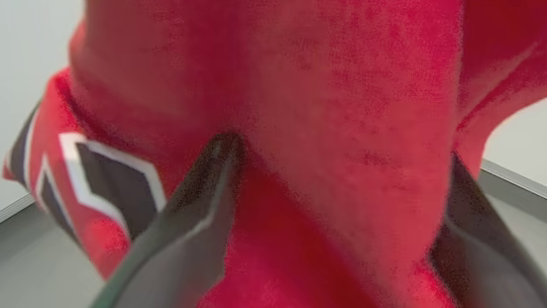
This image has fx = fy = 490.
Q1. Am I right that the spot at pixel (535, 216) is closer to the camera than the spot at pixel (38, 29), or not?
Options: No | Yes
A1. No

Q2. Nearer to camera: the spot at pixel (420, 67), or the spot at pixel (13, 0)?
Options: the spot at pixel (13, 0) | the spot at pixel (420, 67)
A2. the spot at pixel (420, 67)

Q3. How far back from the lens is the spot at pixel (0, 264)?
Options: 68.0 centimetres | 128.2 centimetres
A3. 68.0 centimetres

